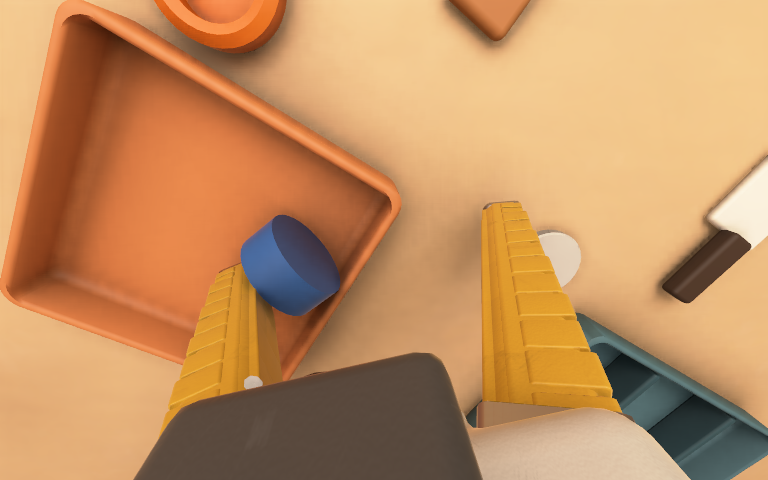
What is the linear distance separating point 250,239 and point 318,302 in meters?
0.044

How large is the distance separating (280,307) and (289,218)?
1.86 inches

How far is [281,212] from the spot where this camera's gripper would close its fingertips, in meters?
0.055

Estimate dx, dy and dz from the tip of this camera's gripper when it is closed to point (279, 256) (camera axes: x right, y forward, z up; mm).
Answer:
(-38, -37, 1)

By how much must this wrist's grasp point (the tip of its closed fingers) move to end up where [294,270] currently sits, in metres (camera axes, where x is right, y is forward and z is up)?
(-0.032, -0.037, -0.005)

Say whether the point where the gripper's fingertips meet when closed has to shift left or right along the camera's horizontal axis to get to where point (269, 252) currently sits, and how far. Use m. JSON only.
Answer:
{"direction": "left", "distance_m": 0.043}

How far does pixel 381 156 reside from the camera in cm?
16.7

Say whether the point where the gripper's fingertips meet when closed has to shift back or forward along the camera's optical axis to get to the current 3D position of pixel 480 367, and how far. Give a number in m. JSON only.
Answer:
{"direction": "forward", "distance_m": 0.062}

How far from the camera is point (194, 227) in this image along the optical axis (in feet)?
0.560

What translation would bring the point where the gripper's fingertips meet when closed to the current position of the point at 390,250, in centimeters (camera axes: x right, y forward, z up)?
(1.0, 2.0, 0.2)

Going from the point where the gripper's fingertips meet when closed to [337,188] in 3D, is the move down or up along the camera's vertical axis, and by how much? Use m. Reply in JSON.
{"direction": "up", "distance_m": 0.036}

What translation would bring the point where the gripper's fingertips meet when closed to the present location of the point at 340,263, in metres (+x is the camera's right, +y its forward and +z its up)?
(-0.020, 0.014, -0.006)

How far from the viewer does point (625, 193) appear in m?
0.184

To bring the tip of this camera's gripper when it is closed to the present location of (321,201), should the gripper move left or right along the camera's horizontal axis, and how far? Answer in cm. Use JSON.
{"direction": "left", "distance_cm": 2.8}

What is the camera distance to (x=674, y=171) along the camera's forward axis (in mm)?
181

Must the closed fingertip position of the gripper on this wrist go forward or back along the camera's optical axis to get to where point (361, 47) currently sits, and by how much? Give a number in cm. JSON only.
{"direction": "back", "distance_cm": 2.2}

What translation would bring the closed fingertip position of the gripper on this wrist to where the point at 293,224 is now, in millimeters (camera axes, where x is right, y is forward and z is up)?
(-41, -8, 16)

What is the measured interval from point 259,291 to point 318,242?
4.8cm

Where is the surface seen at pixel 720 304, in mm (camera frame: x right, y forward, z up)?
(242, 222, -46)

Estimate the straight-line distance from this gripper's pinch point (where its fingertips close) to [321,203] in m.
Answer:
0.040
